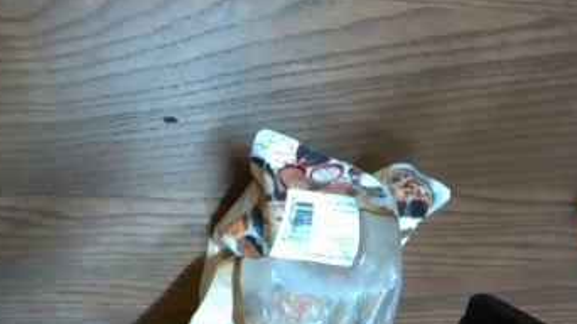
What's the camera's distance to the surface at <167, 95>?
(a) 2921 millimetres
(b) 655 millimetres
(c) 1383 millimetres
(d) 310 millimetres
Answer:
d
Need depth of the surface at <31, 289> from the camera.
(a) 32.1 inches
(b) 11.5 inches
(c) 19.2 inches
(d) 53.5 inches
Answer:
b
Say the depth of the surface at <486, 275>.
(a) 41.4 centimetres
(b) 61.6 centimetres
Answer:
a
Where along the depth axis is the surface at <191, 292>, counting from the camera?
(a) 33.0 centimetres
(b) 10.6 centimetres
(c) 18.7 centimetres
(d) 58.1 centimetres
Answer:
a
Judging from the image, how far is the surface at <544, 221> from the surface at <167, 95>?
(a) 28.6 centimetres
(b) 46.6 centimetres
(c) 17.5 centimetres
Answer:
a
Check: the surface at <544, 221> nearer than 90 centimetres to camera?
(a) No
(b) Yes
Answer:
b
